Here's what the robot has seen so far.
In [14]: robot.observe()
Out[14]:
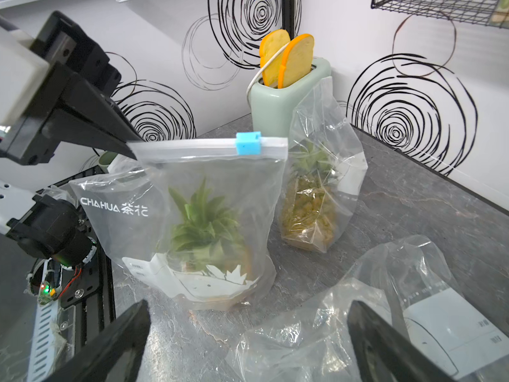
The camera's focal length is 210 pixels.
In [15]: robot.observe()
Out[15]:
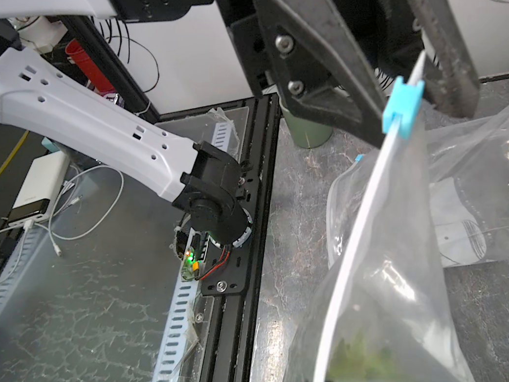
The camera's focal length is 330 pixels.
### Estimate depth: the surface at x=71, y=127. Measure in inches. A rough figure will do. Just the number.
15

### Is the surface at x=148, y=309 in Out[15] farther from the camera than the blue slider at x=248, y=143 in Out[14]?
yes

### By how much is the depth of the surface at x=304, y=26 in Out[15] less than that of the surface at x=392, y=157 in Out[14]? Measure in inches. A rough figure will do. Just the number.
17

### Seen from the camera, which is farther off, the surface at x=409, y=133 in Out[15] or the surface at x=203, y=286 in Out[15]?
surface at x=203, y=286 in Out[15]

